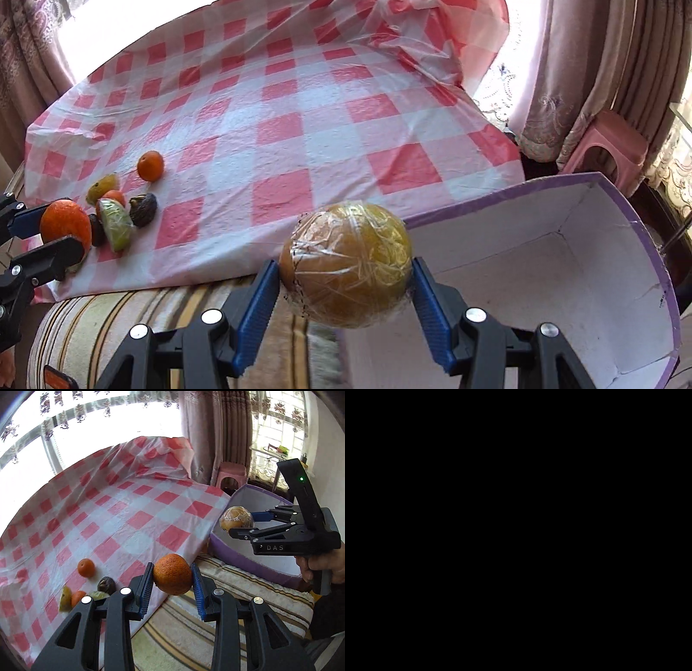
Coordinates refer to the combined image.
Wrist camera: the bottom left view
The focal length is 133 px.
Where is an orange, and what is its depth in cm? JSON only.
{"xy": [173, 574], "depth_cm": 10.2}
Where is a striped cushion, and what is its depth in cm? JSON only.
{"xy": [237, 585], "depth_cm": 18.9}
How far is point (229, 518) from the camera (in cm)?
20.8
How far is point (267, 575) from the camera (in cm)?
20.5
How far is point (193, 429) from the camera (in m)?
0.811
